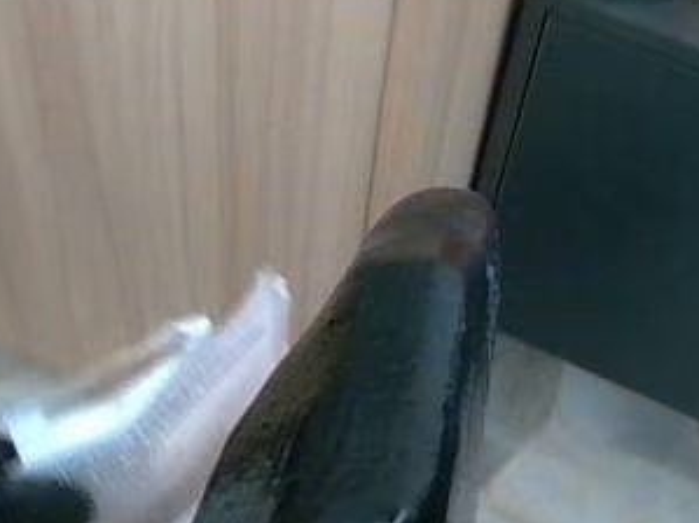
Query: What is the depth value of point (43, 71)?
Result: 49 centimeters
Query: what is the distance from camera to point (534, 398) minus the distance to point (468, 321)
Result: 78 centimeters
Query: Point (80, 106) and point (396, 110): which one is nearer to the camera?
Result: point (396, 110)
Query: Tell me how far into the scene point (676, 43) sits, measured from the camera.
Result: 51 centimeters
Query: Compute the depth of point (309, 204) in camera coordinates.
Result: 48 centimeters
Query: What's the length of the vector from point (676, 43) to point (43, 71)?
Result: 33 centimeters
